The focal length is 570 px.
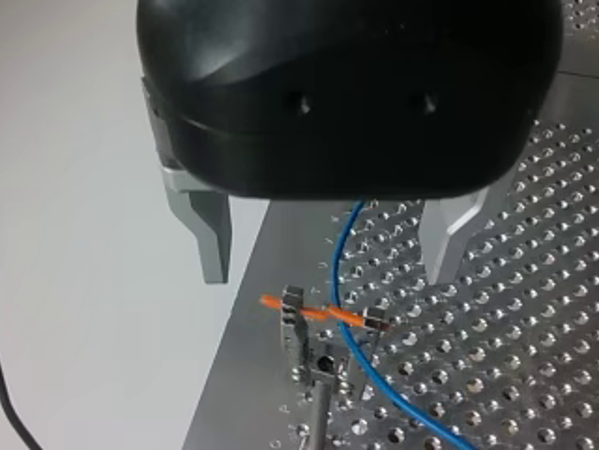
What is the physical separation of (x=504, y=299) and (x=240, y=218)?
0.613ft

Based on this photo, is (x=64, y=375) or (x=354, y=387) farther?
(x=64, y=375)

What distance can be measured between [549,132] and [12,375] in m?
0.42

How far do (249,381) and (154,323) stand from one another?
0.08 metres

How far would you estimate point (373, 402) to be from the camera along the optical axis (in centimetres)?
32.4

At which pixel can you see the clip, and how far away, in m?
(292,314), 0.177 m

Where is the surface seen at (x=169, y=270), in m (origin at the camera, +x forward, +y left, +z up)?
(0.389, 0.090, -0.032)

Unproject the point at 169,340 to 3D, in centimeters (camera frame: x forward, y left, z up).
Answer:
(35.8, 8.3, -7.3)

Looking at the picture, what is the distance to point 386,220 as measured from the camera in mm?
401

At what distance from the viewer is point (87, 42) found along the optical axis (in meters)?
0.55

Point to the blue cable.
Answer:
(334,272)

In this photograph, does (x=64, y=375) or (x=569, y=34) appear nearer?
(x=64, y=375)

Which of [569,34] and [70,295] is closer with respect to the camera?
[70,295]

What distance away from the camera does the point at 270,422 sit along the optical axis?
1.040ft

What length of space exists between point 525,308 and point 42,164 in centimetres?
37.2

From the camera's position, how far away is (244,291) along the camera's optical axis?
1.206 feet

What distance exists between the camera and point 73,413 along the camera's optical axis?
1.092ft

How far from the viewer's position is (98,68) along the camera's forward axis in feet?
1.73

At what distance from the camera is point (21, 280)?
1.267 feet
